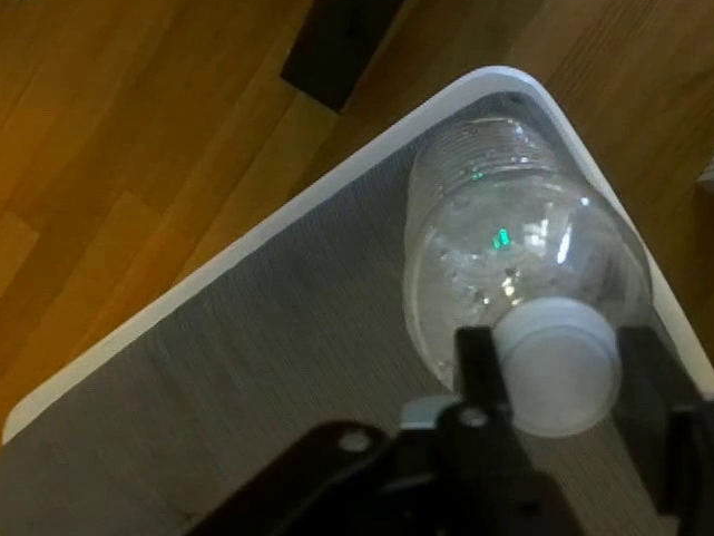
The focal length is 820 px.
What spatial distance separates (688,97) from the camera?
2.931 feet

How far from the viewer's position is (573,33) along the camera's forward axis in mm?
911

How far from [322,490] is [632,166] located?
0.878 meters

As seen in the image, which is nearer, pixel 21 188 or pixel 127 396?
pixel 127 396

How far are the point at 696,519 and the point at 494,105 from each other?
366 mm

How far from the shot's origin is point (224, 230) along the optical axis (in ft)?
3.297

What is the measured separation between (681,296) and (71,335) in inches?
29.26

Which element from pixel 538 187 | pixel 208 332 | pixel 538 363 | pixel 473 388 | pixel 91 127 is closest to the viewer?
pixel 473 388

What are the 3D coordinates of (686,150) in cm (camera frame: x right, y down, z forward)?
(37.1, -13.2, 90.0)

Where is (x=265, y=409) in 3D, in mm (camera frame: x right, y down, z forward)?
(-54, 85, 491)

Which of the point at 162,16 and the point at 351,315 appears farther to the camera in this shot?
the point at 162,16

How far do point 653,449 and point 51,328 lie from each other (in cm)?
101.2

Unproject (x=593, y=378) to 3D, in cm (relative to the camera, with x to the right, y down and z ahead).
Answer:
(4.7, 2.2, 15.9)

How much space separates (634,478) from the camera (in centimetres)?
45.8

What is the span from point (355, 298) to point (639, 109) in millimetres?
570

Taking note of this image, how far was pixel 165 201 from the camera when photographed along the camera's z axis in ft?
3.323

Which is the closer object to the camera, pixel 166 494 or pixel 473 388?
pixel 473 388

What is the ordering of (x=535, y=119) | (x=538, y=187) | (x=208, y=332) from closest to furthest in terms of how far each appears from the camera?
(x=538, y=187)
(x=535, y=119)
(x=208, y=332)

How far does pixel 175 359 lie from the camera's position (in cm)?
49.9

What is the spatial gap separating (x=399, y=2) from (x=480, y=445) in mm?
797

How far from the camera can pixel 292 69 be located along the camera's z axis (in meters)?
0.879

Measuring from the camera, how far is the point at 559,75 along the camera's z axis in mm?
919

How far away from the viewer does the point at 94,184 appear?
102.6 cm
